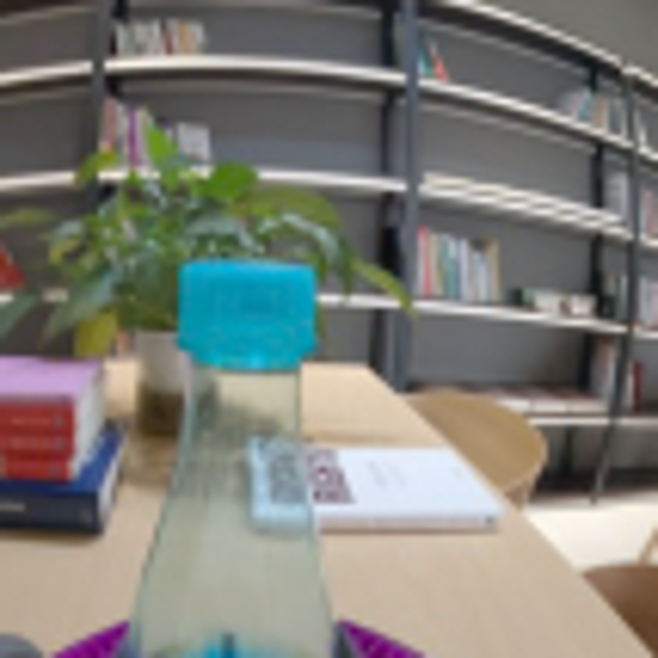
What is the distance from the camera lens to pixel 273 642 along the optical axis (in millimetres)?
105

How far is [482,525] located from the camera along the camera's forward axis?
0.462 metres

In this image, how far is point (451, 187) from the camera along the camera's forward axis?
6.162 ft

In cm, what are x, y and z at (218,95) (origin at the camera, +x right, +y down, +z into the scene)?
(-38.9, -93.1, 193.9)

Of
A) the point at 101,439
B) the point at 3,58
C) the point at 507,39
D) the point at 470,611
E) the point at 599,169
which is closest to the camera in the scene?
the point at 470,611

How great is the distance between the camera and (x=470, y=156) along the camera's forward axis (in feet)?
7.022

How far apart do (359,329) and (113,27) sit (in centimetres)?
153.3

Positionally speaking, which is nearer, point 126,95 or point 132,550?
point 132,550

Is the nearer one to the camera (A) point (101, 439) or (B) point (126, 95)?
(A) point (101, 439)

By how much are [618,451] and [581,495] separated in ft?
1.610

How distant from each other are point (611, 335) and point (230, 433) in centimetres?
260.0

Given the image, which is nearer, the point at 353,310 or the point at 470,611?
the point at 470,611

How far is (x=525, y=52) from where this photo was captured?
2125 mm

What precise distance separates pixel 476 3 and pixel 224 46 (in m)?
1.026

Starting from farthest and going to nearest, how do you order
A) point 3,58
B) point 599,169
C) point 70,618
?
1. point 599,169
2. point 3,58
3. point 70,618

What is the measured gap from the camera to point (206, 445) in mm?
110

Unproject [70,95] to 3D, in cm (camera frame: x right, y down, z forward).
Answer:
(-95.4, -97.2, 180.7)

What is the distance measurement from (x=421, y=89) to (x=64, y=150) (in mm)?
1356

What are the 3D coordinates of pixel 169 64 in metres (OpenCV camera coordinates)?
(-0.491, -0.924, 1.618)

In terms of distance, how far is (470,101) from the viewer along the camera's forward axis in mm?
1907

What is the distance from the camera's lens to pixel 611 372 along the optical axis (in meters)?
2.219

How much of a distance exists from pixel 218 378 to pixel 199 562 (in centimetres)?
4.0

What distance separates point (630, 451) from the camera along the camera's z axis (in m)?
2.564
